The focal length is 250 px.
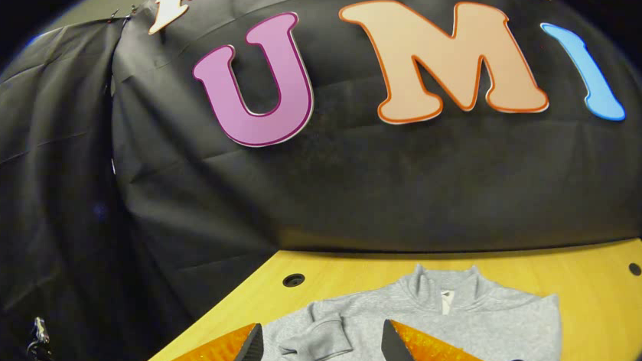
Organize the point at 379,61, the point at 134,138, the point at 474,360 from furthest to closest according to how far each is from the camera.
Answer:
the point at 134,138, the point at 379,61, the point at 474,360

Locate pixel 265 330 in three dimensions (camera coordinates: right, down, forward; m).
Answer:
(-0.097, 0.282, 0.330)

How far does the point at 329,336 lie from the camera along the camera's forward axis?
0.967ft

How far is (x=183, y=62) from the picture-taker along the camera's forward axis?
45.4 centimetres

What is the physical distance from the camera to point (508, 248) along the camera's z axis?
384 mm

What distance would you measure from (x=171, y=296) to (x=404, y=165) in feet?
2.782

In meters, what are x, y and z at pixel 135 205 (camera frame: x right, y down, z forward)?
(-0.575, 0.055, 0.601)

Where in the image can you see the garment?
(518, 336)

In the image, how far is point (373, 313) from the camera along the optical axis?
33.5 cm

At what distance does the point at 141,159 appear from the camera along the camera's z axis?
1.785ft

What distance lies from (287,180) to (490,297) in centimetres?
47.0

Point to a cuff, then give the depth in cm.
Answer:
(319,344), 27.6 cm

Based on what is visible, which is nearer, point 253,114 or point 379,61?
point 379,61

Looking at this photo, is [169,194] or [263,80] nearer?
[263,80]

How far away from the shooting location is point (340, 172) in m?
0.480

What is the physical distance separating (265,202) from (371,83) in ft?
1.213

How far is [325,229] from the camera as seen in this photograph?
53.5 centimetres

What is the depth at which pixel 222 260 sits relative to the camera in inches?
24.02

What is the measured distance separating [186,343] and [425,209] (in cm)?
54.0
